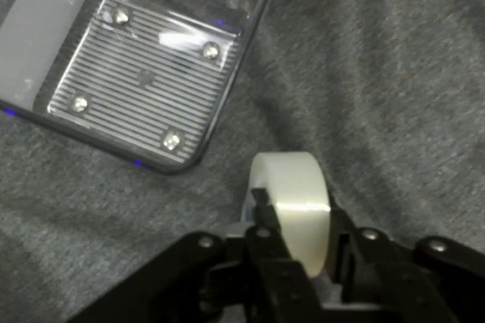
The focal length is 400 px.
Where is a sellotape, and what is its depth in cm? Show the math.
Pixel: (298, 180)
Edge pixels: (267, 152), (329, 246)
Size in pixels = √((329 - 267)² + (246 - 152)²) = 113 px
Physical size ≈ 5.0 cm
Depth = focal length · physical size / size in pixels = 400 · 5.0 / 113 = 17.7 cm
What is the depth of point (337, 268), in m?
0.151
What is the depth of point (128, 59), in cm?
19.7
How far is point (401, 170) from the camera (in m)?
0.197
